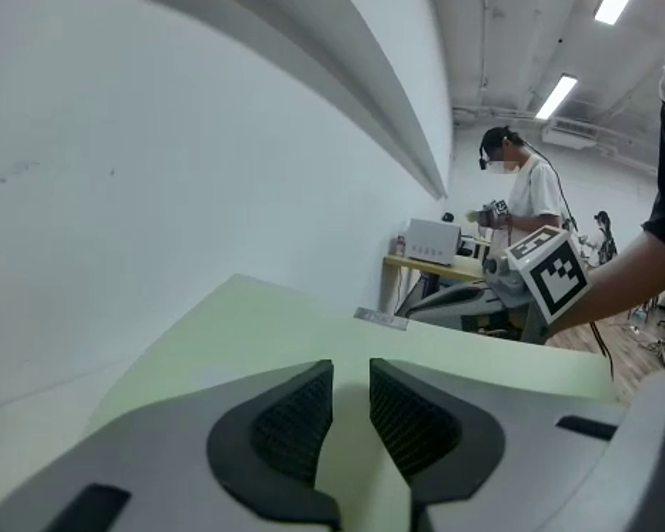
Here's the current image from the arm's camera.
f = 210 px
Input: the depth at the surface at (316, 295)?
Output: 0.736 meters.
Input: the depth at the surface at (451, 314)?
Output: 0.204 meters.
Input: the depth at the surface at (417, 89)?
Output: 0.783 meters.
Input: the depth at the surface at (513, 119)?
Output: 3.003 meters.
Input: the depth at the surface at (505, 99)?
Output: 2.572 meters.
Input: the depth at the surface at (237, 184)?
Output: 0.395 meters.
